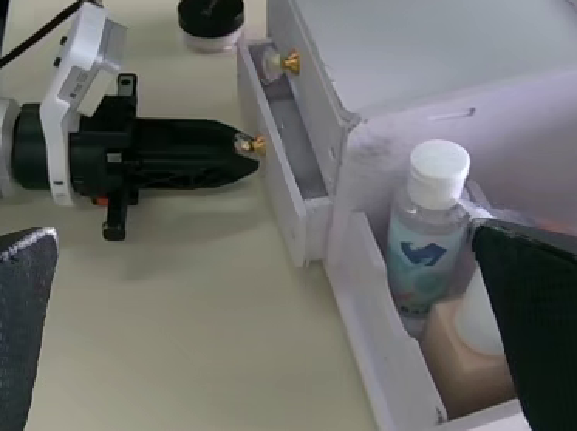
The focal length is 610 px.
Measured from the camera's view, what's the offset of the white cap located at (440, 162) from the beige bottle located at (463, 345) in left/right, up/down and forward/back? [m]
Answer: Left 0.009 meters / up 0.072 meters / forward 0.002 meters
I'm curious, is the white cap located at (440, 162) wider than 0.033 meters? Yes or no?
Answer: No
